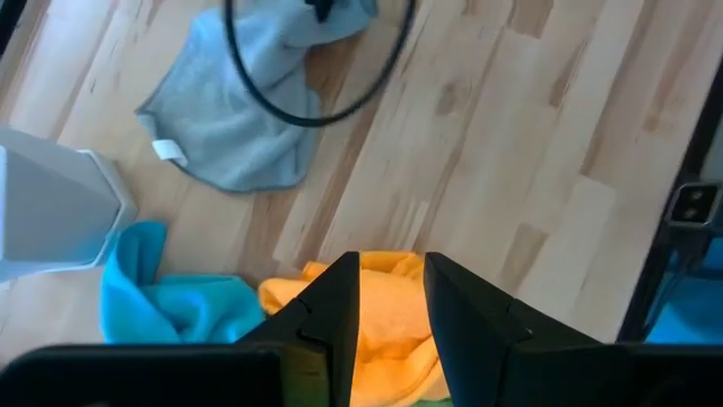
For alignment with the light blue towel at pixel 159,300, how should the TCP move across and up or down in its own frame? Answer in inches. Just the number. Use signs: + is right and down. (-8.1, 5.8)
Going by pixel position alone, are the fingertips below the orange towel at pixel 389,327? no
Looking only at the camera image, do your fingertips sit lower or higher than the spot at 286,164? lower
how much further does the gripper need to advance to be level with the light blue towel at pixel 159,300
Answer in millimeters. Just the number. 199
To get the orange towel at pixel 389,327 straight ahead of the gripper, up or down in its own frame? down
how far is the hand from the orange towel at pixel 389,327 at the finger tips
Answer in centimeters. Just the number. 23.9
